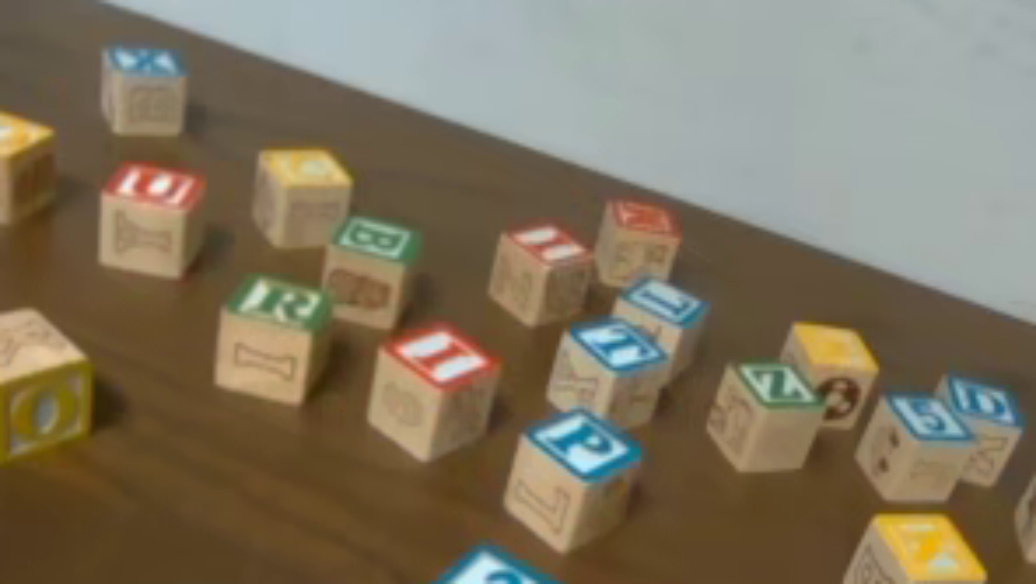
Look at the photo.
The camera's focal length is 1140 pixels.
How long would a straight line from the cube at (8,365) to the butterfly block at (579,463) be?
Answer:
around 0.164 m
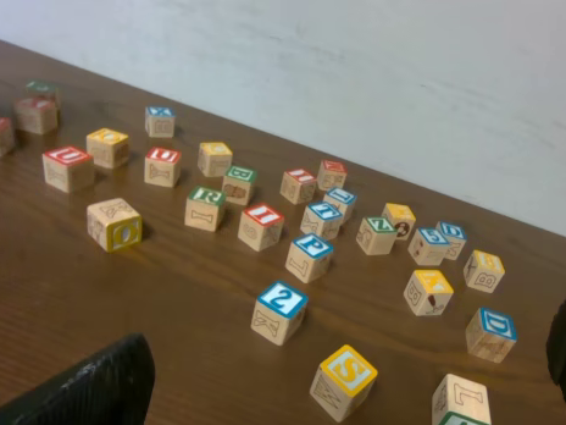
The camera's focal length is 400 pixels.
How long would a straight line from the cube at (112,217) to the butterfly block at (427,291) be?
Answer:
around 0.271 m
